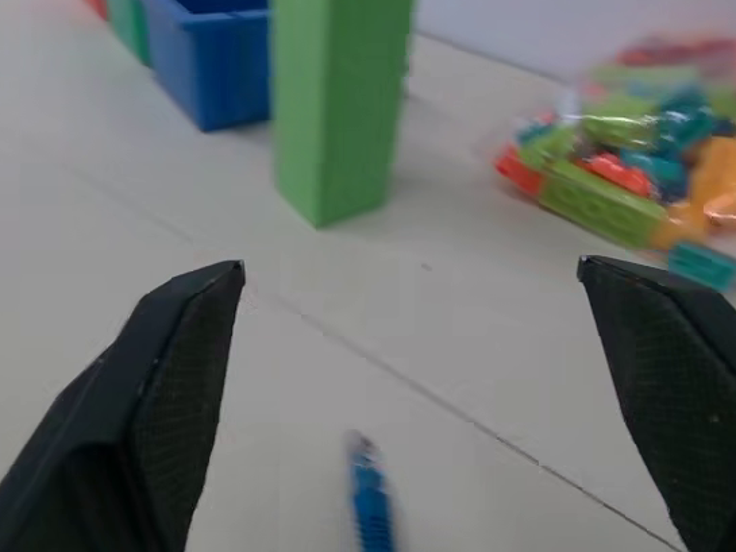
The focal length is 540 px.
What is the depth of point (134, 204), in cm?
30.5
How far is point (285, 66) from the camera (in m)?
0.280
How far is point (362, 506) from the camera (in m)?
0.178
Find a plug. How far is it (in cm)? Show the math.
Pixel: (369, 508)
Endpoints: (352, 493), (388, 489)
Apparent size = √((388 − 352)² + (493 − 489)²) = 36 px
True size ≈ 1.3 cm
Depth = focal length × true size ÷ apparent size = 540 × 1.3 ÷ 36 = 19.5 cm
